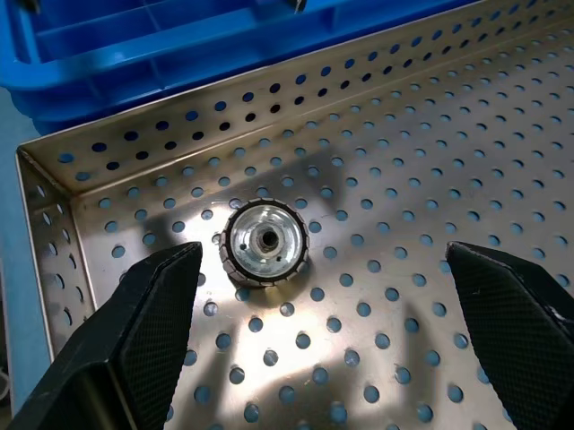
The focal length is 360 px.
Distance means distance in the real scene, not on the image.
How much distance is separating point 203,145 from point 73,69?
0.07 metres

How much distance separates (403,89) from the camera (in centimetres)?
22.1

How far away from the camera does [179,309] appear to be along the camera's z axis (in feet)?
0.27

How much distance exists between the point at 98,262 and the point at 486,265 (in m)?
0.15

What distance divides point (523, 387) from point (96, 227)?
17.2 centimetres

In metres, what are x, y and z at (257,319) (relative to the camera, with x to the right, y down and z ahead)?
(-0.010, 0.046, 0.154)

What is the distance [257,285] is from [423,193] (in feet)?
0.33

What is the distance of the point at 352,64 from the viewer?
7.71 inches

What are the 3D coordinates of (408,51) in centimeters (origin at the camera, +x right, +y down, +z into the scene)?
(7.6, -9.7, 20.7)

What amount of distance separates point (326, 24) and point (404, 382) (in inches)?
6.73

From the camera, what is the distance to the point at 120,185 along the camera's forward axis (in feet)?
0.59

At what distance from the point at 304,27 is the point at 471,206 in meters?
0.12

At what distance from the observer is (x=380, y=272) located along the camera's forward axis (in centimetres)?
16.5

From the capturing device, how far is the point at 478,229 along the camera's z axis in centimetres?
17.7

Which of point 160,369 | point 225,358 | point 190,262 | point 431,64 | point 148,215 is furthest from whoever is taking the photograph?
point 431,64

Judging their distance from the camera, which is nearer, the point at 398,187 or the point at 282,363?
the point at 282,363

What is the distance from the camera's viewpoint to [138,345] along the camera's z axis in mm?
62

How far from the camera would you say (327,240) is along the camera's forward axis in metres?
0.17

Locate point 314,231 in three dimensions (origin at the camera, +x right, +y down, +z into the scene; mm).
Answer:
(16, 8, 175)

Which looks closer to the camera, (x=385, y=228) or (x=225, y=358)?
(x=225, y=358)

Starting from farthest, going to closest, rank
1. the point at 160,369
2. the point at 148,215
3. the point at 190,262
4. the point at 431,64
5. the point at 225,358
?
the point at 431,64 > the point at 148,215 > the point at 225,358 > the point at 190,262 > the point at 160,369

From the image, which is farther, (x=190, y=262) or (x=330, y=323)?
(x=330, y=323)

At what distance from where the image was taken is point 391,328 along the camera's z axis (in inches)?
6.07
